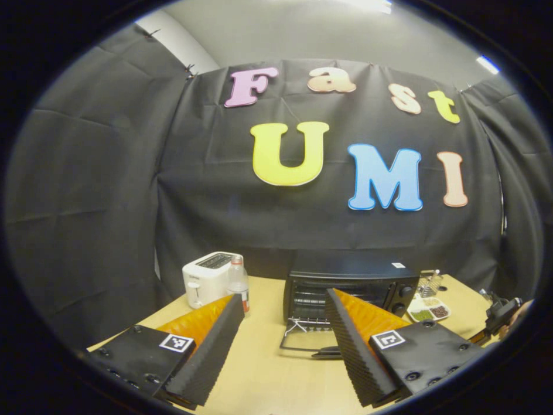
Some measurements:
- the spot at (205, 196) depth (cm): 84
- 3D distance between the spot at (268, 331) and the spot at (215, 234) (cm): 55
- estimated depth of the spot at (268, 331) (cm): 43
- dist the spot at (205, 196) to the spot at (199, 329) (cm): 83
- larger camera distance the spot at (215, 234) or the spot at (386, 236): spot at (215, 234)
